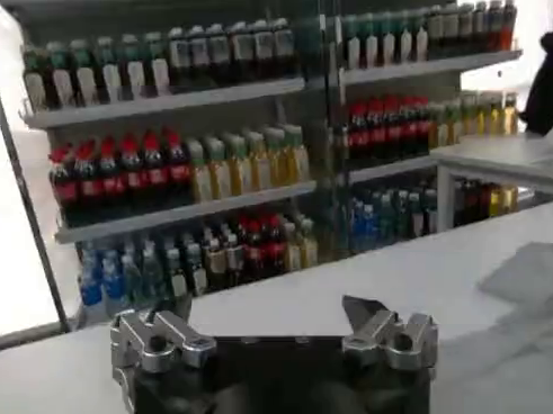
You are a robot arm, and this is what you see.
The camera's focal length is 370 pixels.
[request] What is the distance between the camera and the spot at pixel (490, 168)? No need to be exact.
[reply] 1.1m
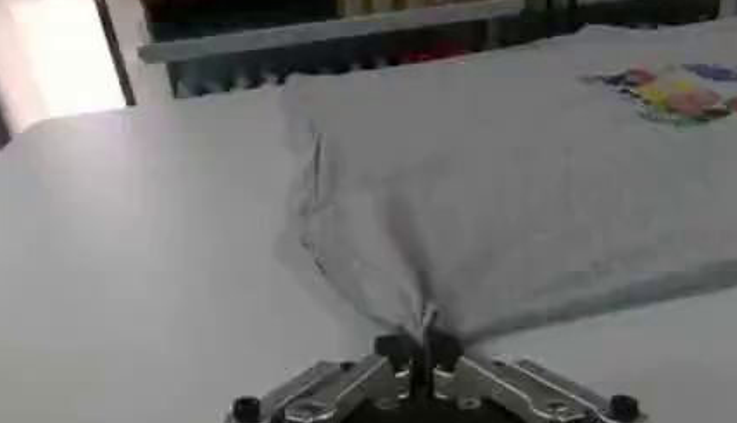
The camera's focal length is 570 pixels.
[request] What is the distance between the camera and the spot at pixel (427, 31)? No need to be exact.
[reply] 1.4m
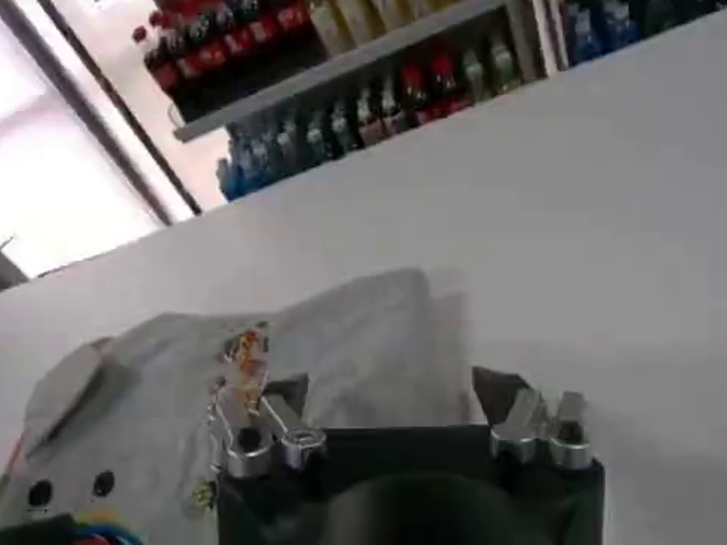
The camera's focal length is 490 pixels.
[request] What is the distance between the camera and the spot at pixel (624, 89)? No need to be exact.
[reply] 0.4m
